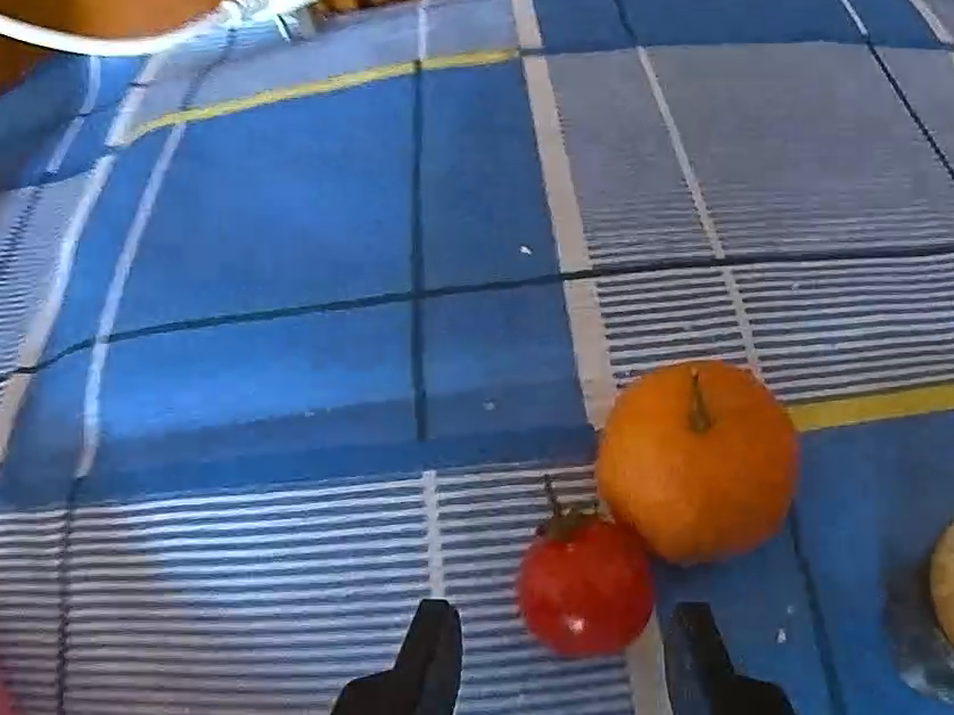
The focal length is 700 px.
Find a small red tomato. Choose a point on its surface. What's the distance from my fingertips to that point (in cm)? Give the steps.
Where the fingertips would meet: at (558, 618), depth ≈ 13.1 cm
Small red tomato: at (585, 585), depth ≈ 12.1 cm
Ahead = object depth − fingertip depth = 12.1 − 13.1 = -1.0 cm
Right of the fingertips ≈ 0.5 cm
Down from the fingertips ≈ -0.9 cm
Straight-line distance = √(ahead² + right² + down²) = √((-1.0)² + 0.5² + (-0.9)²) = 1.4 cm
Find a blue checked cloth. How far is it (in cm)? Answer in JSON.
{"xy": [293, 281], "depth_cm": 17.8}
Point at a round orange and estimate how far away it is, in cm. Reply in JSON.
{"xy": [697, 460], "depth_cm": 12.0}
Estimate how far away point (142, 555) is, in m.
0.141
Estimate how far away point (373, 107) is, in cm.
21.4
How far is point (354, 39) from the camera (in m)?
0.238
